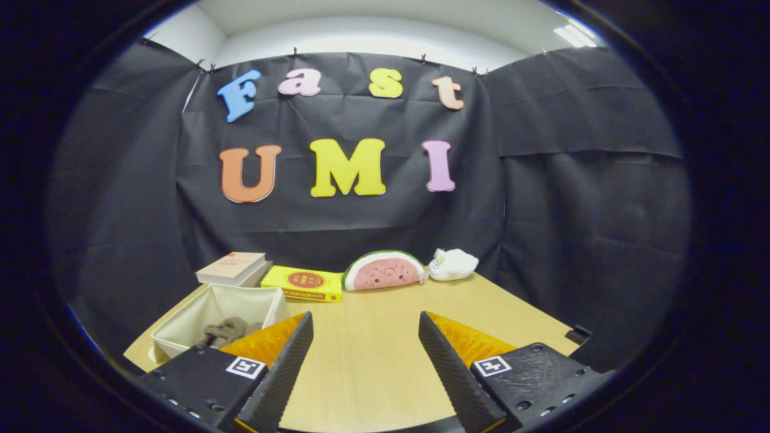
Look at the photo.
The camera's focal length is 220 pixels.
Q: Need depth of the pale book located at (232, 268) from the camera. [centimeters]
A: 62.0
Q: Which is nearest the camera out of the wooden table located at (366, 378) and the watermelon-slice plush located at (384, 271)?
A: wooden table
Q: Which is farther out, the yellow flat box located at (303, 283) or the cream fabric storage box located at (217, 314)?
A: yellow flat box
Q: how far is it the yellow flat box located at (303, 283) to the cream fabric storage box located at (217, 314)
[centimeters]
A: 33.2
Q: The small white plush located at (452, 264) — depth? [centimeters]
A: 76.1
